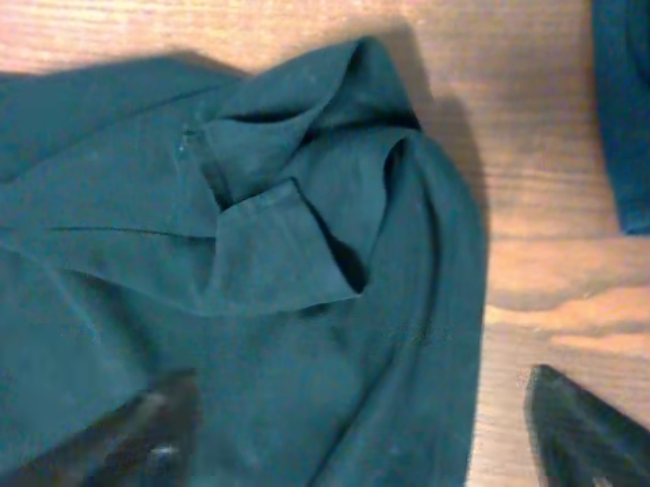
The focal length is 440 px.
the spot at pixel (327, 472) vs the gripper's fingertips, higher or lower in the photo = lower
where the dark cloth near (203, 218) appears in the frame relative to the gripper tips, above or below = above
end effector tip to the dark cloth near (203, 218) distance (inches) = 7.2
